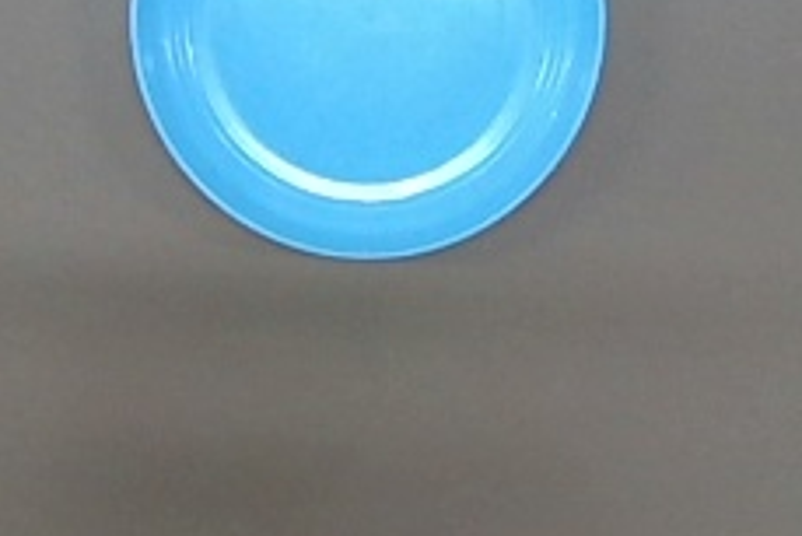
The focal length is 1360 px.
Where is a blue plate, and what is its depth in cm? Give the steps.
Pixel: (369, 1)
Edge pixels: (134, 19), (604, 19)
Apparent size = 604 − 134 = 470 px
Actual size ≈ 19.6 cm
Depth = focal length × actual size ÷ apparent size = 1360 × 19.6 ÷ 470 = 56.7 cm
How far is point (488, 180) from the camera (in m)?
0.587
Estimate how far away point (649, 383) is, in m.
0.622
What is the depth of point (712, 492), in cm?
63.3
